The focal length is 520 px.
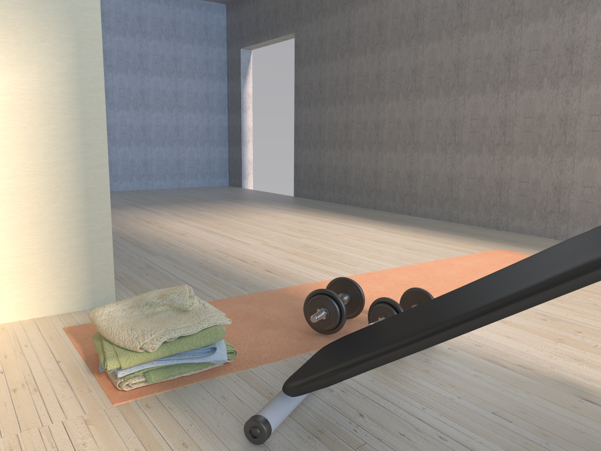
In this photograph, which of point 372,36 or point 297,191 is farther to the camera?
point 297,191

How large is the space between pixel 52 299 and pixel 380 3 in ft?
14.4

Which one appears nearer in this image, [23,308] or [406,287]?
[23,308]

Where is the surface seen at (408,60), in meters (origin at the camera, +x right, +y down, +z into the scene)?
(1.04, -1.58, 4.99)

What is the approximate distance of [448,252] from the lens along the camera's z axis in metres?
3.46

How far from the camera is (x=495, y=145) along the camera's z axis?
4.29 metres

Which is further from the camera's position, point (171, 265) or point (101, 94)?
point (171, 265)

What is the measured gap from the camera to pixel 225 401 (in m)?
1.46

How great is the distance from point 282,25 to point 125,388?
6039mm

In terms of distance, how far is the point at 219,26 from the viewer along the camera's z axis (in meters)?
7.92

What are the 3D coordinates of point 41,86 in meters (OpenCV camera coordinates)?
(-1.01, -0.54, 2.03)

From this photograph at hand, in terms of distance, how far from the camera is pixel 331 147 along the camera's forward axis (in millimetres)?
6088

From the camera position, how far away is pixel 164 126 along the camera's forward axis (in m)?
7.65

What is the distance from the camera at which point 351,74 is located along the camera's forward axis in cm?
570

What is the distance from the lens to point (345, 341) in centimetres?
144

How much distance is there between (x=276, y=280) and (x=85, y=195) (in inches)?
40.6

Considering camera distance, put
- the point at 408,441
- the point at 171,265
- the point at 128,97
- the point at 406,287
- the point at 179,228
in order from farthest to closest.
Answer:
the point at 128,97
the point at 179,228
the point at 171,265
the point at 406,287
the point at 408,441

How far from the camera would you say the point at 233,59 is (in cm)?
788

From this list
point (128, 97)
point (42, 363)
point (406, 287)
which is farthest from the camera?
point (128, 97)

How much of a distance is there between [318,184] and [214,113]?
2.62m

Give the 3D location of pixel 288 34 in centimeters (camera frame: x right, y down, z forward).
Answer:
(-15, -243, 665)

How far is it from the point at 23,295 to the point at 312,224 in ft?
9.17

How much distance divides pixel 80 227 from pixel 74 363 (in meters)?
0.67
